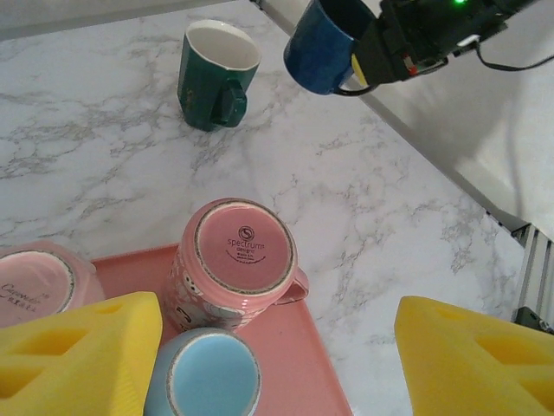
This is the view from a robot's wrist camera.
1. Compared to the light blue mug at pixel 212,377, is the teal mug at pixel 209,78 down or up on screen?
Options: down | up
up
2. The teal mug at pixel 209,78 stays where it is. Does the dark blue mug at pixel 319,48 need to be moved left or right to reach it?
Options: left | right
left
3. If the robot picked up the dark blue mug at pixel 319,48 and carried it to the pink mug at pixel 238,264, would that object end up farther from the camera or closer to it than where it started?
Options: closer | farther
closer
